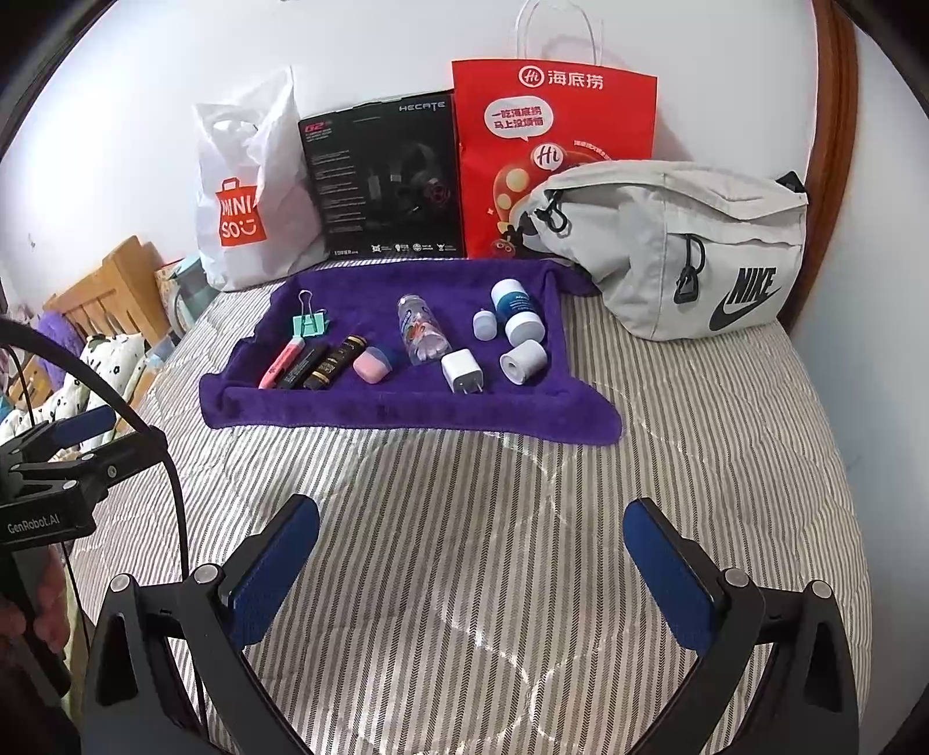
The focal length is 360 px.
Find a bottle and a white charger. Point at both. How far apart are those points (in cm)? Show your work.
Bottle: pixel (424, 339), depth ≈ 32.0 cm
White charger: pixel (463, 373), depth ≈ 29.4 cm
Gap across the image ≈ 4.9 cm
Depth gap = 32.0 − 29.4 = 2.6 cm
Total distance = √(gap across the image² + depth gap²) = √(4.9² + 2.6²) = 5.5 cm
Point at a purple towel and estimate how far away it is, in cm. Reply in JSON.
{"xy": [556, 407], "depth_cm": 25.9}
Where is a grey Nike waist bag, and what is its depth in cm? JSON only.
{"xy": [688, 250], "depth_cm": 26.4}
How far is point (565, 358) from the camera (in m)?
0.292
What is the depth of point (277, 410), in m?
0.294
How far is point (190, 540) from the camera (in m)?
0.229
